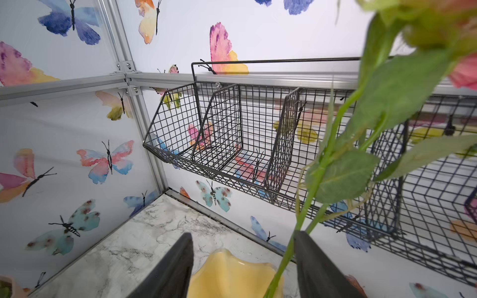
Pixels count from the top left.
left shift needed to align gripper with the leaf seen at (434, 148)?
no

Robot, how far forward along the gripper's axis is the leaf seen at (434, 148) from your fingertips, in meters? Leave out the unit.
0.031

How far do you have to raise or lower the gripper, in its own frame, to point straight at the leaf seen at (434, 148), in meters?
up by 0.041

